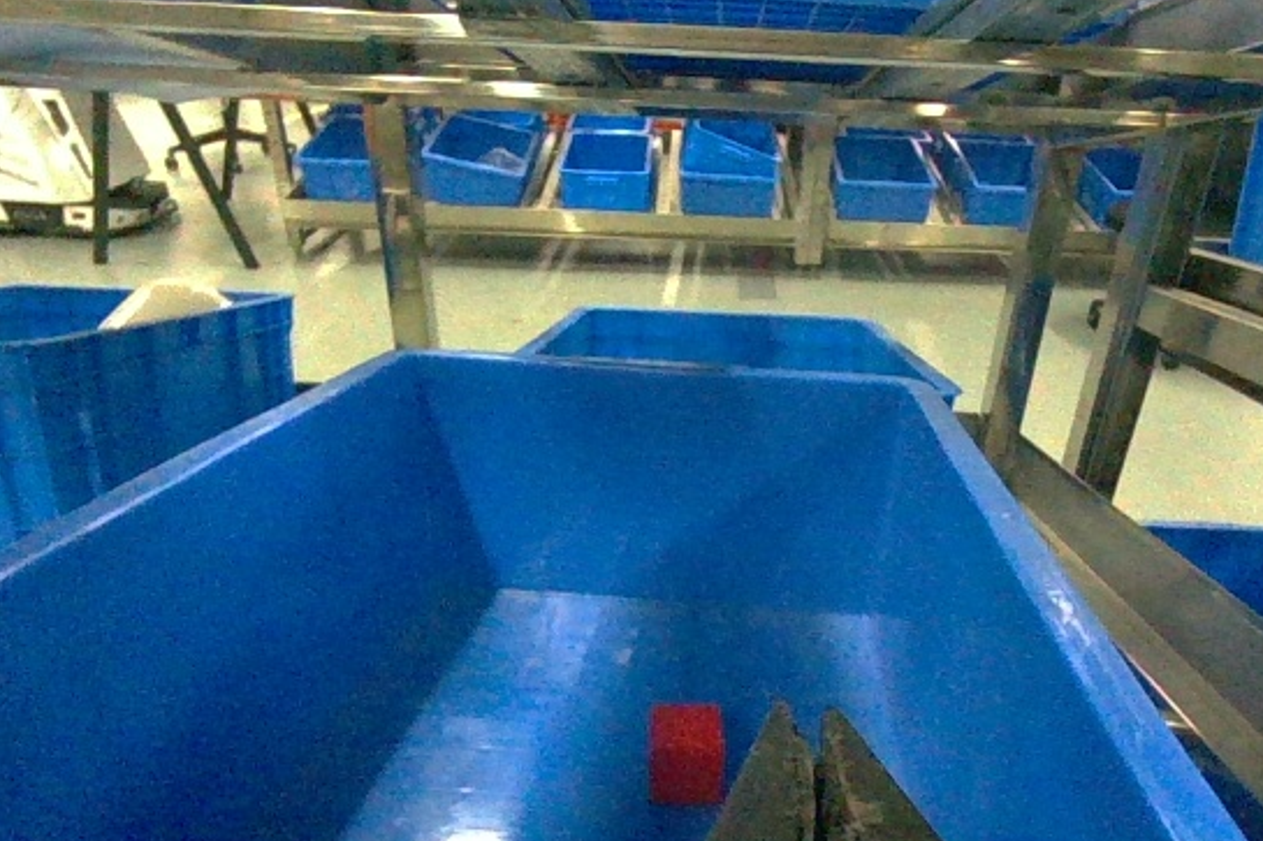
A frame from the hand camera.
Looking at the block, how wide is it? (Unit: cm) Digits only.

3.7

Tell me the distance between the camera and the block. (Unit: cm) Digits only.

44.8

